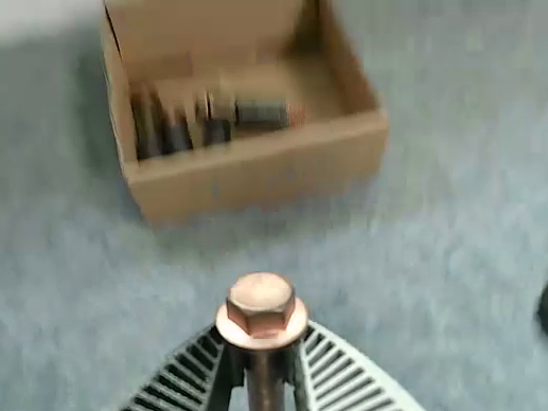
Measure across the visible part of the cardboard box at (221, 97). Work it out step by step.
Physical size ≈ 15.6 cm
Endpoints: (111, 114), (365, 76)
Size in pixels = √((365 − 111)² + (114 − 76)²) = 257 px
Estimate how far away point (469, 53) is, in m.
0.378
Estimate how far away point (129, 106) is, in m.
0.330
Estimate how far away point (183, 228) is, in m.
0.304
